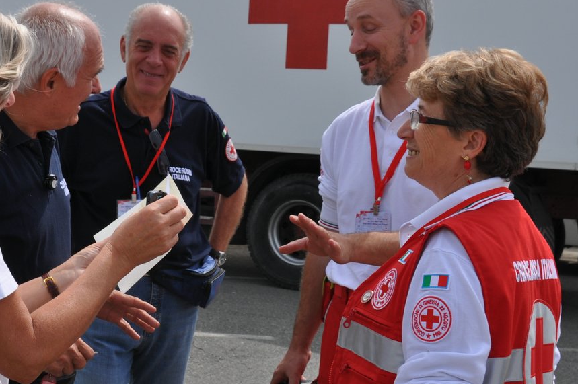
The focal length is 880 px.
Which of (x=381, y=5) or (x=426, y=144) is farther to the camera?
(x=381, y=5)

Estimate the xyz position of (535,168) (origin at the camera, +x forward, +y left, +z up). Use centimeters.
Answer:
(781, -212, 21)

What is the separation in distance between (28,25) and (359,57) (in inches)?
40.7

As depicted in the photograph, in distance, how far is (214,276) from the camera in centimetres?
317

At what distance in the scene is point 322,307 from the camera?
9.27ft

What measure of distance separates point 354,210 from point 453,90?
909mm

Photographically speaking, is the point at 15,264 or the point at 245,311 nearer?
the point at 15,264

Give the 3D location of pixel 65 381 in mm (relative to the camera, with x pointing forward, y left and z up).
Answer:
(2327, 601, -512)

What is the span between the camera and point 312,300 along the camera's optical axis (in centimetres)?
286

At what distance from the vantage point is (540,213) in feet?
25.1

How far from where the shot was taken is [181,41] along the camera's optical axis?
3.16m

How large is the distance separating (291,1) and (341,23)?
541mm

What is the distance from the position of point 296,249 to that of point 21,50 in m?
1.03

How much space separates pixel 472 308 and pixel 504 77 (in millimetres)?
489

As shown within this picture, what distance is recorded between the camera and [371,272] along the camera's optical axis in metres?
2.58

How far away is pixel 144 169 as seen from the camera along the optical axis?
3049 millimetres

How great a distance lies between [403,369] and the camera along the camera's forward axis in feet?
5.47

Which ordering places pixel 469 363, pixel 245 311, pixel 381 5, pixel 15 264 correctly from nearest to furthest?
pixel 469 363 < pixel 15 264 < pixel 381 5 < pixel 245 311

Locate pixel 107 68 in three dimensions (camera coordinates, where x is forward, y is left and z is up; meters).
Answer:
(8.96, 1.87, 1.29)

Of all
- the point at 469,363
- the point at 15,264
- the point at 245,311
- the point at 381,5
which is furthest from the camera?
the point at 245,311

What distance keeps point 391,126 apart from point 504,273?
108cm

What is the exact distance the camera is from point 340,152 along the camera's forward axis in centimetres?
282
